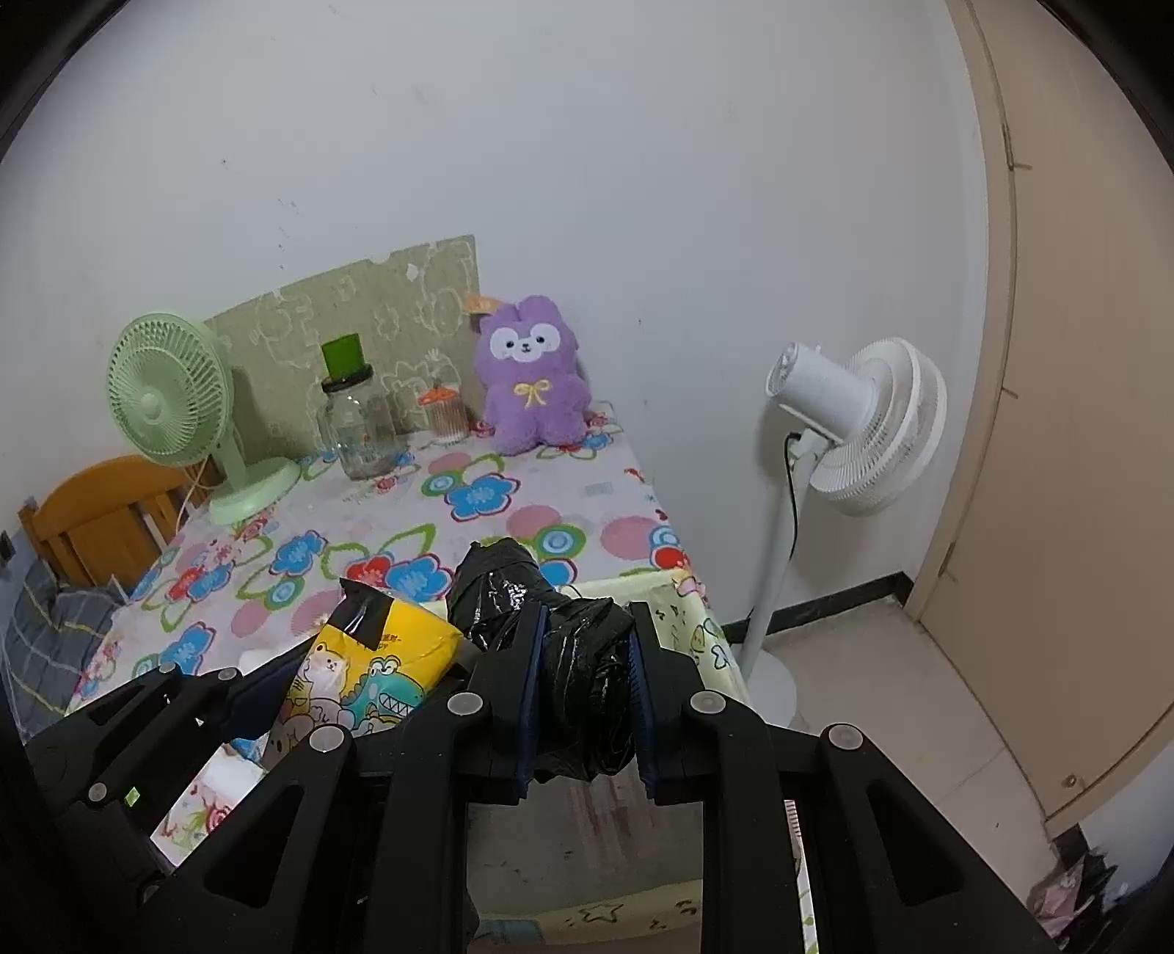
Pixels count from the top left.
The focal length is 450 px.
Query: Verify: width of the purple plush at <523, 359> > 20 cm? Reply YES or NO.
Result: NO.
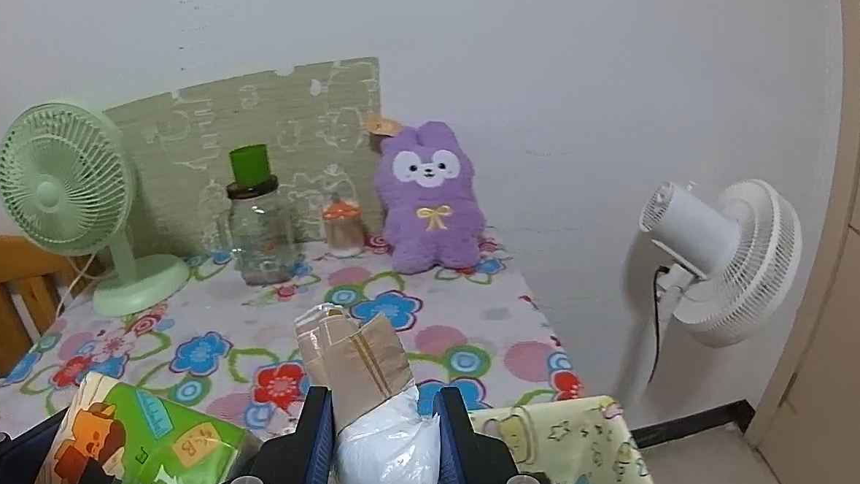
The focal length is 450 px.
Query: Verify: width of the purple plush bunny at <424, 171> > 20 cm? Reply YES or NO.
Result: NO.
